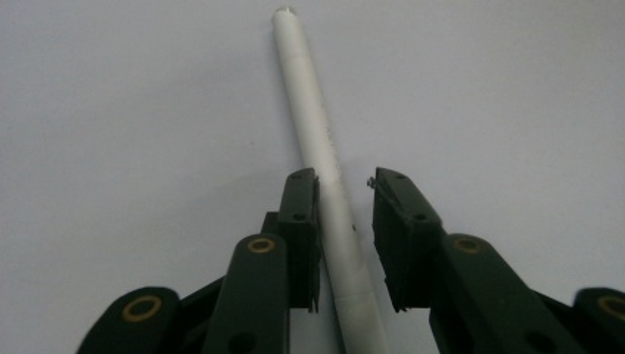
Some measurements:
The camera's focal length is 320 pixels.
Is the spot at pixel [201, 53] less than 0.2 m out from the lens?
Yes.
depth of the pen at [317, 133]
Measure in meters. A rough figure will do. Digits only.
0.12
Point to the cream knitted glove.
No cream knitted glove visible.
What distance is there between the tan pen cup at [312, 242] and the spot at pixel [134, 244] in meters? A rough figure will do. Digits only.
Not visible.
